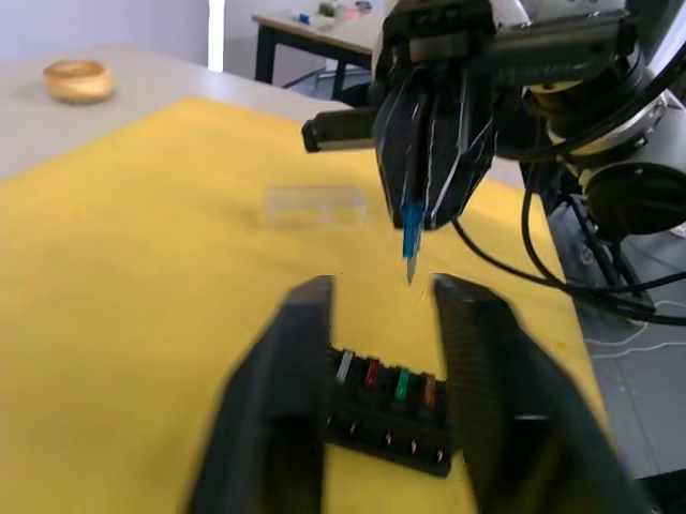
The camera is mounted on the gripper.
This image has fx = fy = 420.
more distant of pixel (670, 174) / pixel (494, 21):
pixel (670, 174)
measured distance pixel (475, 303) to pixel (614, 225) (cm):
25.5
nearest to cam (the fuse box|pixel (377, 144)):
pixel (377, 144)
